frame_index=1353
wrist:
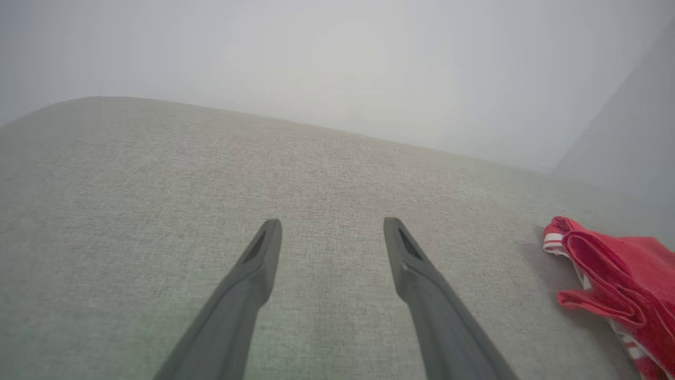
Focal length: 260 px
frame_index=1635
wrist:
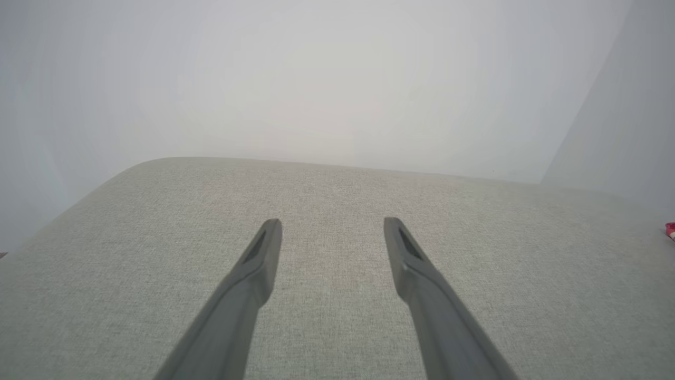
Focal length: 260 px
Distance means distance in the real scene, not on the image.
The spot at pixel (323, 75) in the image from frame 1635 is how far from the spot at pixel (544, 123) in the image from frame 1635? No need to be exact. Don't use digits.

Twenty-four inches

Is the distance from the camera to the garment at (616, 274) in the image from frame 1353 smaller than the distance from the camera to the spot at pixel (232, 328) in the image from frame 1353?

Nope

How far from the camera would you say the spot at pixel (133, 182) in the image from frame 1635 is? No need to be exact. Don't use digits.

Sixteen inches

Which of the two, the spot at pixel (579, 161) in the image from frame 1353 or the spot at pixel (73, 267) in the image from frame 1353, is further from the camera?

The spot at pixel (579, 161) in the image from frame 1353

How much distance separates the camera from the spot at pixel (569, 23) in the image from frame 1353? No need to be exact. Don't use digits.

Nineteen inches

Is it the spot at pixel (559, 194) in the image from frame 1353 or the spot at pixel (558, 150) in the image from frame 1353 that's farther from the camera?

The spot at pixel (558, 150) in the image from frame 1353

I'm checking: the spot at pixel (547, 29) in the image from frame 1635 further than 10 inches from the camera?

Yep

